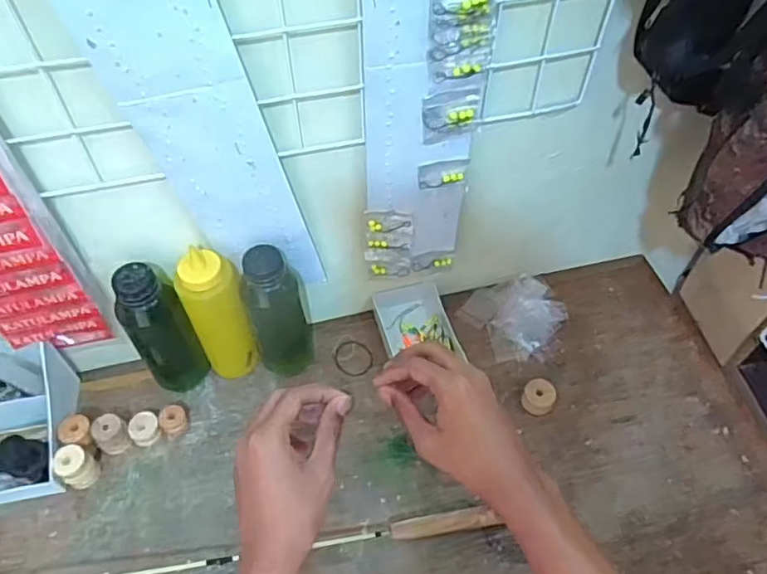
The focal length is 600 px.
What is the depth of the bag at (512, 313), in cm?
75.3
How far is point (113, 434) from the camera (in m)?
0.641
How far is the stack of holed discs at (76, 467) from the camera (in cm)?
63.2
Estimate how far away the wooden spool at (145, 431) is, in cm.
66.7
